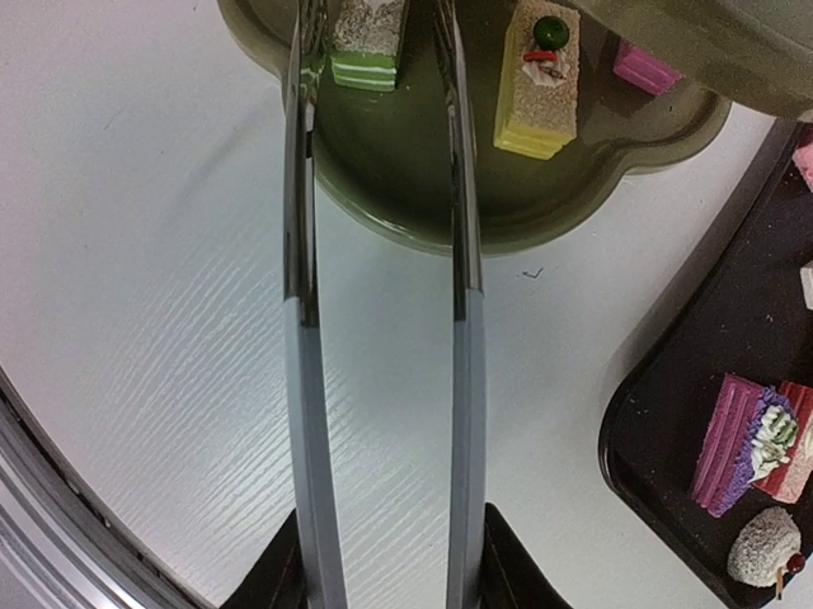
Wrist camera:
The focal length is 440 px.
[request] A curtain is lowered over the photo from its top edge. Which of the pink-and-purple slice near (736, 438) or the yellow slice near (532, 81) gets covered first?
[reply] the yellow slice
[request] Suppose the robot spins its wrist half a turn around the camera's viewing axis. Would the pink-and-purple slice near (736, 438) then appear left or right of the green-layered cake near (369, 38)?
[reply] left
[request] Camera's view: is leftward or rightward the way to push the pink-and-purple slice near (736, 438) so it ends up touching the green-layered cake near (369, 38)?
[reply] leftward
